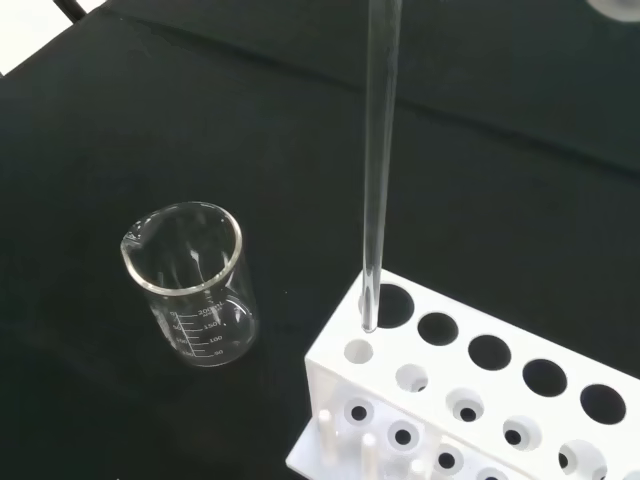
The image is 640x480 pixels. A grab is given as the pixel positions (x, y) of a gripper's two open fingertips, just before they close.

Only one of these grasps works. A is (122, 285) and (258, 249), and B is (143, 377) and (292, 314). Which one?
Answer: A

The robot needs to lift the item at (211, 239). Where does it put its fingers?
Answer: [[122, 299], [261, 248]]

